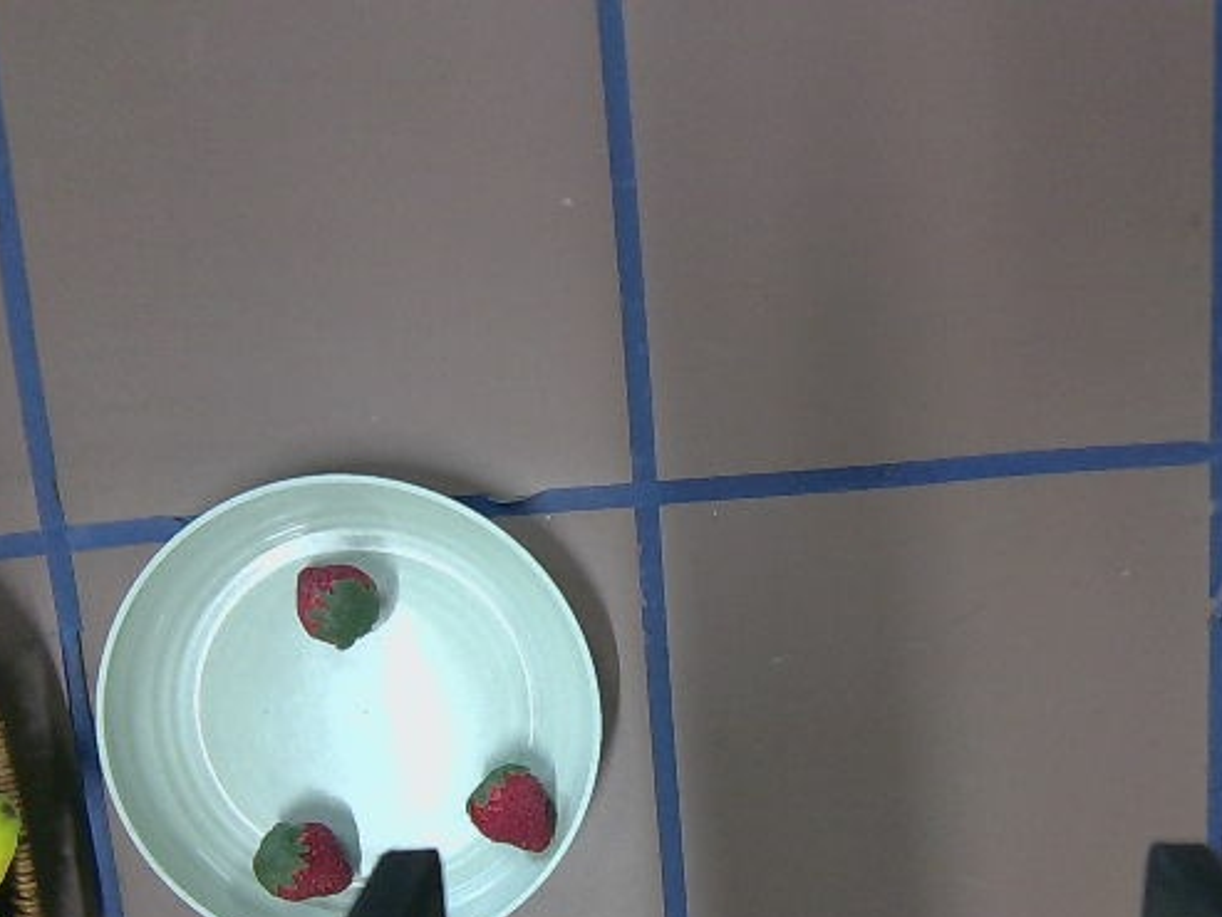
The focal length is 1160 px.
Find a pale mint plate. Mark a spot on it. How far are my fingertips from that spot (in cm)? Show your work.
Where the fingertips would meet: at (792, 872), depth ~ 15.9 cm
Pale mint plate: at (239, 724), depth ~ 47.2 cm
Ahead = object depth - fingertip depth = 47.2 - 15.9 = 31.3 cm
Right of the fingertips ~ -20.3 cm
Down from the fingertips ~ 1.6 cm
Straight-line distance = sqrt(ahead**2 + right**2 + down**2) = sqrt(31.3**2 + (-20.3)**2 + 1.6**2) = 37.3 cm
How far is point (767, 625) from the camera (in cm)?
48.1
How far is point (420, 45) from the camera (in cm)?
43.9
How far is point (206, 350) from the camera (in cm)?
45.4
